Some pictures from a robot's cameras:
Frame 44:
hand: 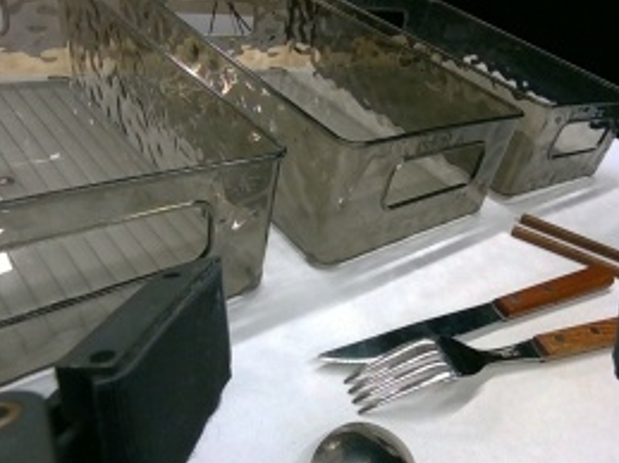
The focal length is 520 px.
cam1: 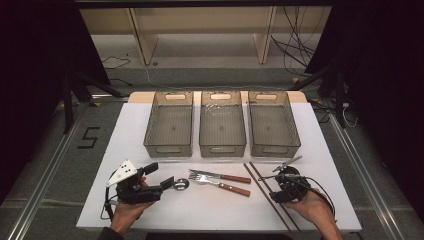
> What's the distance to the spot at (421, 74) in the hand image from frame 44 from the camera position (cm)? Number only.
38.0
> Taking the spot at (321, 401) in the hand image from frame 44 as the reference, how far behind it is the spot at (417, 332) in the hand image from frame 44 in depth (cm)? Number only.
3.3
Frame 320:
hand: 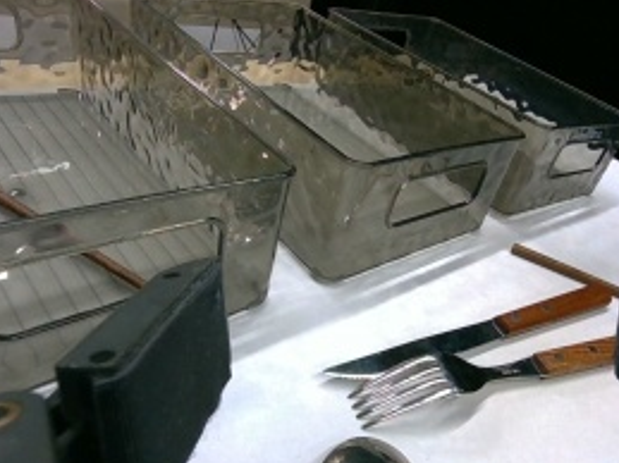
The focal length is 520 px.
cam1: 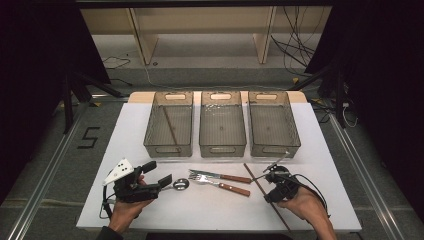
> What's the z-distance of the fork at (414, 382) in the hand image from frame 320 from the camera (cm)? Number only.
22.6
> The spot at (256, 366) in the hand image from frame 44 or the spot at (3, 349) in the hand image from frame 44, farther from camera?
spot at (256, 366) in the hand image from frame 44
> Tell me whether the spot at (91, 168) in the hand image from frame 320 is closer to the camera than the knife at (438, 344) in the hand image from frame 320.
nope
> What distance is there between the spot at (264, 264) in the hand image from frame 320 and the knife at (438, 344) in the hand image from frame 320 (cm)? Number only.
9.6
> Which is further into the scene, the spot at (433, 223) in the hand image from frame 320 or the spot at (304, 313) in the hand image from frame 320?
spot at (433, 223) in the hand image from frame 320
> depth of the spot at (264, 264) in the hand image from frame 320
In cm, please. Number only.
24.5
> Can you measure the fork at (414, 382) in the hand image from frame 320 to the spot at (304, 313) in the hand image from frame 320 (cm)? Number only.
6.7
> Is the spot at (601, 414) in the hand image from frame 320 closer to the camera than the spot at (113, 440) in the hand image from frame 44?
nope
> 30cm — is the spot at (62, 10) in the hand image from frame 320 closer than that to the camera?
nope
